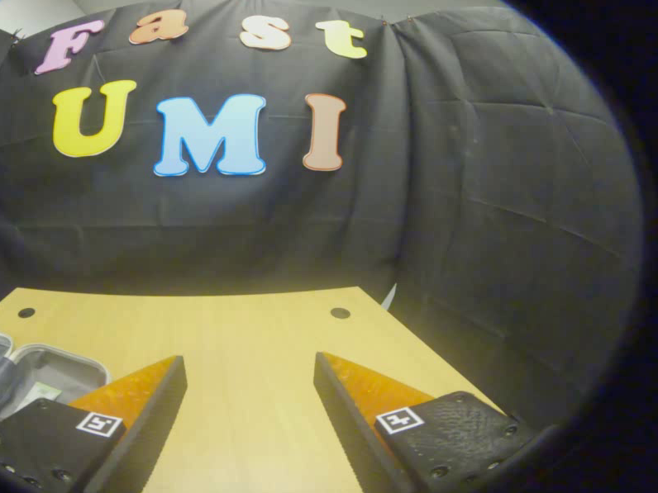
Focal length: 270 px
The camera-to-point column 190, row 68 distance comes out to 56.6 centimeters.
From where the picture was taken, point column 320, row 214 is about 82.9 centimeters away.
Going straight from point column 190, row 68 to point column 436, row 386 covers 113.7 centimeters.
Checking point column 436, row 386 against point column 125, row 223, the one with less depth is point column 436, row 386.
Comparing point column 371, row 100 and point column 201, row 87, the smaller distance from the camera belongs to point column 201, row 87.
